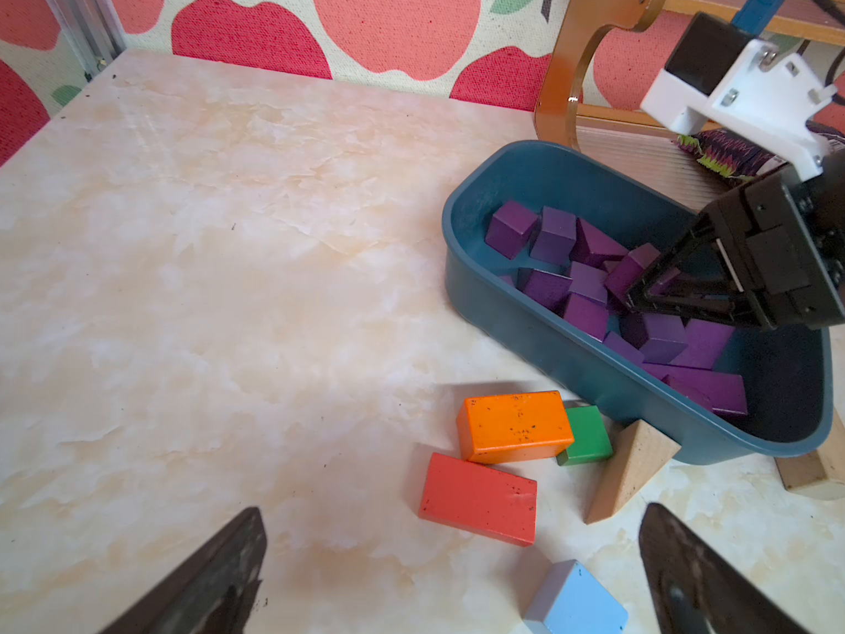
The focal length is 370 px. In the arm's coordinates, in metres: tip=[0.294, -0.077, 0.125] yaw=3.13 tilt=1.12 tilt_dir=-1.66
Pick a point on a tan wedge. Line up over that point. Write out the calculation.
Tan wedge: pixel (626, 469)
Spot straight below the gripper: (411, 563)
Error right in the image ≈ 0.112 m
Error up in the image ≈ 0.039 m
Image right, in the arm's axes = (cos(yaw), sin(yaw)) = (cos(3.13), sin(3.13)) = (-1.000, 0.012)
Image up, in the arm's axes = (-sin(yaw), cos(yaw)) = (-0.012, -1.000)
Move = error right · image right + error up · image up = 0.112 · (-1.000, 0.012) + 0.039 · (-0.012, -1.000) = (-0.112, -0.038) m
Goal = tip + move = (0.294, -0.077) + (-0.112, -0.038) = (0.182, -0.115) m
Distance to move = √((-0.112)² + (-0.038)²) = 0.118 m
Already lined up (within 0.02 m)? 0.118 ≥ 0.02, so no
